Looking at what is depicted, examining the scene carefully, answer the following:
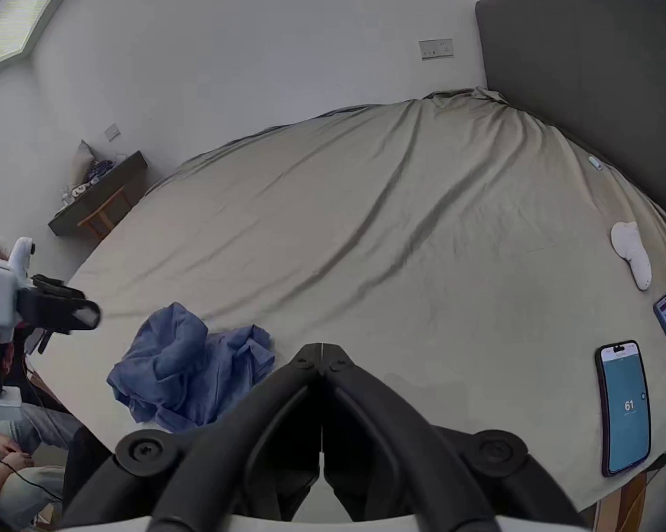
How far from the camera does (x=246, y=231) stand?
55.7 centimetres

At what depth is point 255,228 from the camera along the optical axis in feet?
1.825

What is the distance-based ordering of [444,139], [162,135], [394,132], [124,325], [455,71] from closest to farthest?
[124,325], [444,139], [394,132], [455,71], [162,135]

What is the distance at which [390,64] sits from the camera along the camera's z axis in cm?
97.6

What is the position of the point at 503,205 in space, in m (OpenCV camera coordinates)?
(0.315, -0.103, 0.394)

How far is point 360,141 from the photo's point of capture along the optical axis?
77.9 centimetres

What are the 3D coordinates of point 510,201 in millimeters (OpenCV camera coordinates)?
(337, -113, 396)

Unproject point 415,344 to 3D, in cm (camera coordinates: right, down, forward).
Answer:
(9.7, 9.4, 28.4)

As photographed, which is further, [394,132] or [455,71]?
[455,71]

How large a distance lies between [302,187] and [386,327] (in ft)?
1.486

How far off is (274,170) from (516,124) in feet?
2.780

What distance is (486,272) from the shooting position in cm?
32.1

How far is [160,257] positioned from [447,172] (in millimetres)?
759

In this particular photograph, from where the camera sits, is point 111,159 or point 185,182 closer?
point 185,182

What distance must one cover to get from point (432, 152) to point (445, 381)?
57.0 cm

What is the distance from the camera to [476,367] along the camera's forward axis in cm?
24.3

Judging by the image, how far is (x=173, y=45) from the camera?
871 mm

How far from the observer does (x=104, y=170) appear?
1284 millimetres

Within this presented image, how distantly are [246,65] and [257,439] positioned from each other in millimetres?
1517

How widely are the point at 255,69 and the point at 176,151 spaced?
31.52 inches

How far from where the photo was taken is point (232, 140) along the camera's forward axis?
1343 millimetres

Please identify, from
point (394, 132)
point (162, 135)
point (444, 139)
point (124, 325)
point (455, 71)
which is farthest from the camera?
point (162, 135)
